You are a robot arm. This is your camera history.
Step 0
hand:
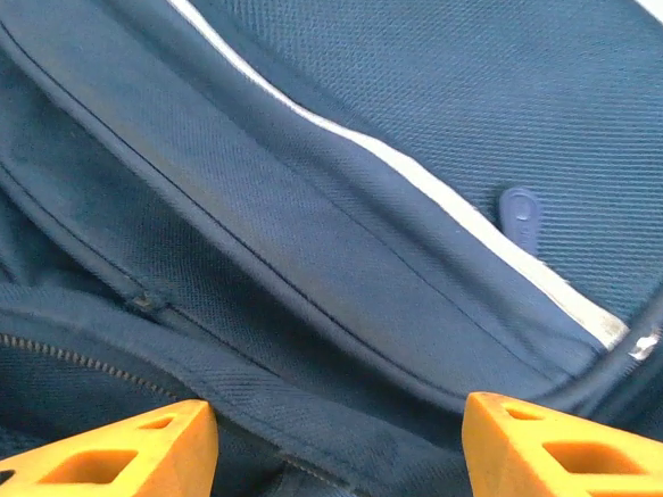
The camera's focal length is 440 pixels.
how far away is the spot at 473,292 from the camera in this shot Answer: roughly 0.128 m
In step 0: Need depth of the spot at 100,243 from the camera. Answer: roughly 0.112 m
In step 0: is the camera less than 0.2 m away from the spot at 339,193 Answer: yep
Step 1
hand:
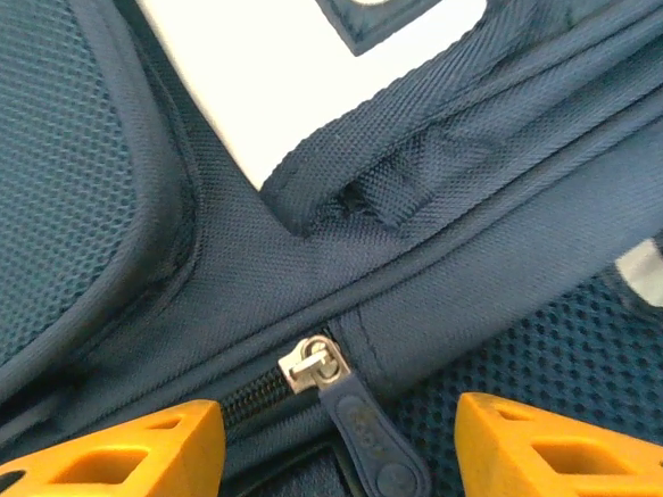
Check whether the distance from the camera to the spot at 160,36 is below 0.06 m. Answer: nope
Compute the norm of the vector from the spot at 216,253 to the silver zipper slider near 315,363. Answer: roughly 0.034 m
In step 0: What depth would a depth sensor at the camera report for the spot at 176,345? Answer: roughly 0.098 m
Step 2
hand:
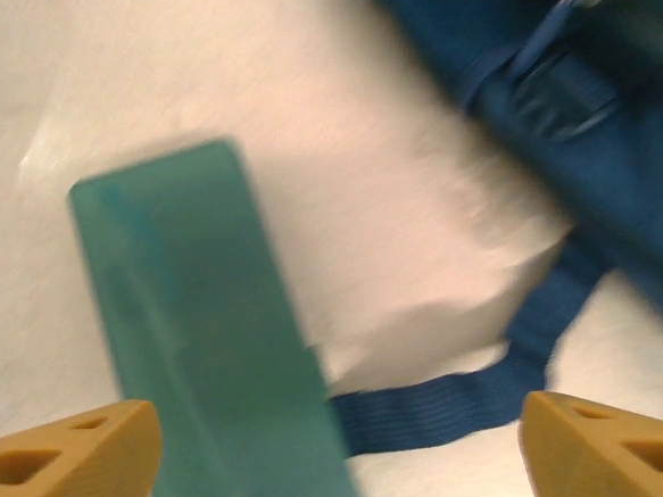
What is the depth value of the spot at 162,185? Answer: roughly 0.172 m
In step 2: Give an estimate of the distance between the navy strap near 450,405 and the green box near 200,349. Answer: roughly 0.098 m
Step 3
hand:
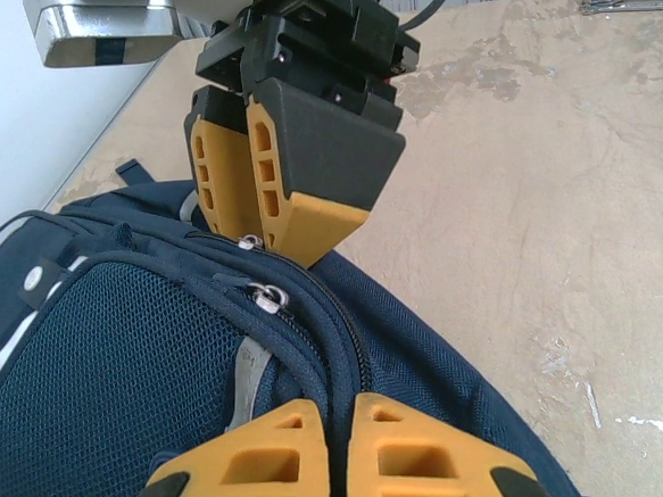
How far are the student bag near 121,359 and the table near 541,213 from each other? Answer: roughly 0.310 m
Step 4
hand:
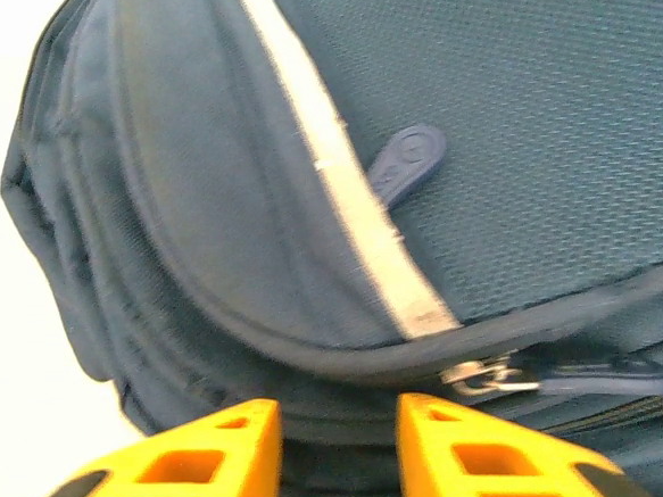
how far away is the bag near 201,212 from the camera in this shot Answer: roughly 0.107 m
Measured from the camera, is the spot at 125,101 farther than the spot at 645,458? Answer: yep
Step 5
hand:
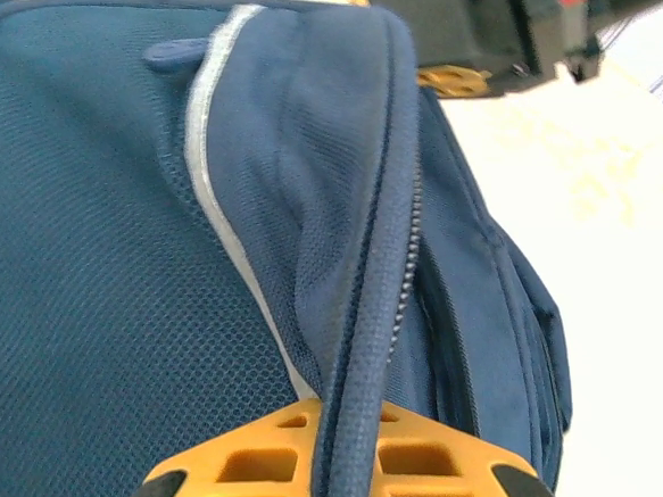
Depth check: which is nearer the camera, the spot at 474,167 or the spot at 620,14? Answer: the spot at 620,14
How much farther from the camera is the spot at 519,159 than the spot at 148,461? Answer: roughly 0.254 m
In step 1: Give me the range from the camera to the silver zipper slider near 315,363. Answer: roughly 0.092 m
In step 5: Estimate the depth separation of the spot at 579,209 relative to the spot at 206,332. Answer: roughly 0.237 m
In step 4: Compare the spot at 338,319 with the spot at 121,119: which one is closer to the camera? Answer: the spot at 338,319
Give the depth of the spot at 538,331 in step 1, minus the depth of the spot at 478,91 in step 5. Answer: -0.073 m
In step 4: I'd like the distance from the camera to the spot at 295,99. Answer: roughly 0.106 m
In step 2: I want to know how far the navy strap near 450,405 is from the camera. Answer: roughly 0.171 m
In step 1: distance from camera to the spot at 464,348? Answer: roughly 0.094 m
